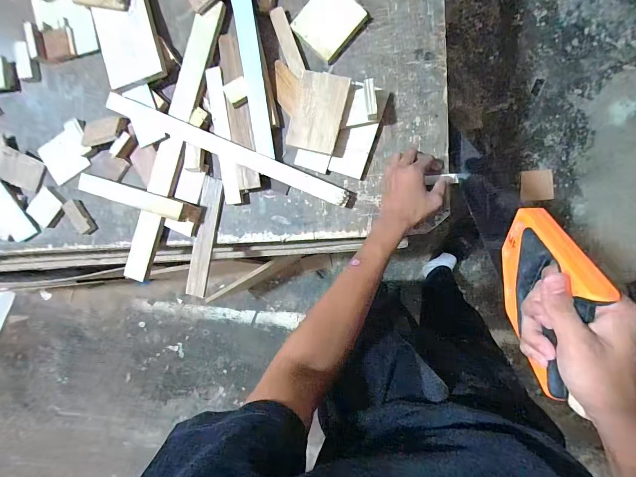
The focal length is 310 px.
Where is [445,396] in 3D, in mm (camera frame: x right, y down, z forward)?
(132, 163, 321)

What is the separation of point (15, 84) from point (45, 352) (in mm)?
1733

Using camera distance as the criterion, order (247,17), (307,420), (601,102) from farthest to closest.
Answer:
(601,102)
(247,17)
(307,420)

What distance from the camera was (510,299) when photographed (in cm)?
34.2

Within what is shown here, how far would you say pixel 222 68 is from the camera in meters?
0.56

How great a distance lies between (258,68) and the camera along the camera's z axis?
526 mm

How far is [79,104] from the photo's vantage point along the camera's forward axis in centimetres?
59.7

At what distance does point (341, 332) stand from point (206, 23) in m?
0.57

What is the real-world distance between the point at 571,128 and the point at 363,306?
1.43 m

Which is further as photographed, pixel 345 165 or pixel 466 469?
pixel 345 165

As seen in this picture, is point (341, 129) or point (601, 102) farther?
point (601, 102)

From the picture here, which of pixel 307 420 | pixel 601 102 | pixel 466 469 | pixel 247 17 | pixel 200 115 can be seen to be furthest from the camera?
pixel 601 102

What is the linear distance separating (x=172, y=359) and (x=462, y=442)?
1681 mm

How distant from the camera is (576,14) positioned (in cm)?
126.5

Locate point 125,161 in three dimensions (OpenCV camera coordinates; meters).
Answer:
(-0.369, -0.148, 0.597)

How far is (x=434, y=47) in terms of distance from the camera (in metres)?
0.53

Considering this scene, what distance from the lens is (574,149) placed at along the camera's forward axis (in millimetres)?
1287

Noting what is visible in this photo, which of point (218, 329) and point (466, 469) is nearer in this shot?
point (466, 469)

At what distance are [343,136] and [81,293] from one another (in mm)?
1721

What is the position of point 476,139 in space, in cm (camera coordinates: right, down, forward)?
(68.6, -42.9, 134.5)

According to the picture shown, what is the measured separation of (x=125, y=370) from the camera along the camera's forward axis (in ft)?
5.44

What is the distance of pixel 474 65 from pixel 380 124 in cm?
107.6

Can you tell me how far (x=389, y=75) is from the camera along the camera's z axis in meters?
0.54
